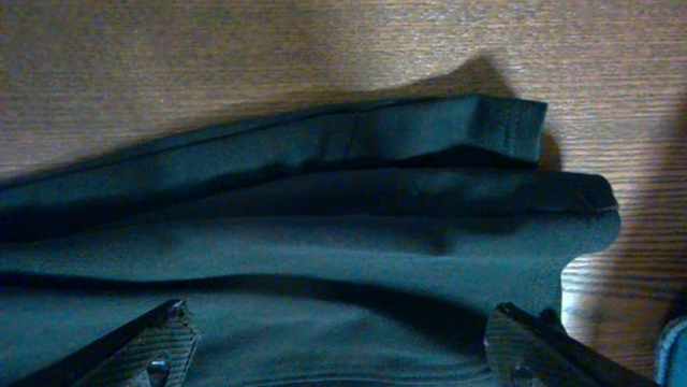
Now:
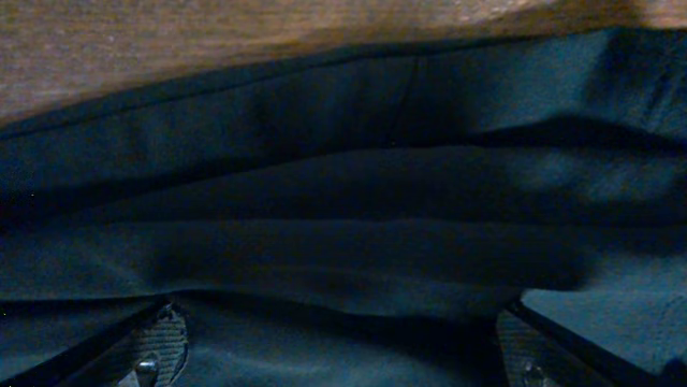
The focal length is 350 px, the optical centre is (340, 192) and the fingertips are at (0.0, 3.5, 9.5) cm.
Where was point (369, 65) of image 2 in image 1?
[327, 119]
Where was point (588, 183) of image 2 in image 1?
[466, 190]
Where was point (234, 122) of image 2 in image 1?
[241, 155]
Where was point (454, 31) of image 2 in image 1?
[386, 92]
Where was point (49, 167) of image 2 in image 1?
[122, 185]
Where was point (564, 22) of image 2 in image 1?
[457, 85]
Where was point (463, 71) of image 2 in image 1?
[388, 121]
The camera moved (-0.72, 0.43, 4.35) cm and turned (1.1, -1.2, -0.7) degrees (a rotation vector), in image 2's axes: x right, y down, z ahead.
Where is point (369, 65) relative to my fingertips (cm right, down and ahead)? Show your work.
In image 1: (327, 119)
Lens distortion: small
With the camera's turn undone = (327, 119) rotated by (-1.1, 1.2, 0.7) degrees = (335, 126)
Parallax in y = 126 - 65 = 61 px
Pixels from centre = 126 - 192 = -66 px
Depth = (focal length * move down - pixels from centre * move ahead) / parallax = (350 * 0.43 - (-66) * 4.35) / 61 = (150.5 - (-287.1)) / 61 = 437.6 / 61 = 7.2 cm
Right of the camera = (x - centre x) * depth / focal length = (369 - 340) * 7.2 / 350 = 0.6 cm
Down from the camera = (y - centre y) * depth / focal length = (65 - 192) * 7.2 / 350 = -2.6 cm
From the fingertips = (right, down, depth) - fingertips = (0.6, -2.6, 7.2) - (0.0, 3.5, 9.5) = (0.6, -6.1, -2.3) cm
Would closing now pinch that exact spot? no
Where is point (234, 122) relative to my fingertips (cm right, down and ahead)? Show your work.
In image 1: (241, 155)
Lens distortion: small
With the camera's turn undone = (241, 155) rotated by (-1.1, 1.2, 0.7) degrees = (249, 161)
Parallax in y = 161 - 122 = 39 px
Pixels from centre = 161 - 192 = -31 px
Depth = (focal length * move down - pixels from centre * move ahead) / parallax = (350 * 0.43 - (-31) * 4.35) / 39 = (150.5 - (-134.85)) / 39 = 285.35 / 39 = 7.3 cm
Right of the camera = (x - centre x) * depth / focal length = (234 - 340) * 7.3 / 350 = -2.2 cm
Down from the camera = (y - centre y) * depth / focal length = (122 - 192) * 7.3 / 350 = -1.5 cm
From the fingertips = (right, down, depth) - fingertips = (-2.2, -1.5, 7.3) - (0.0, 3.5, 9.5) = (-2.2, -5.0, -2.2) cm
Would closing now pinch that exact spot? no
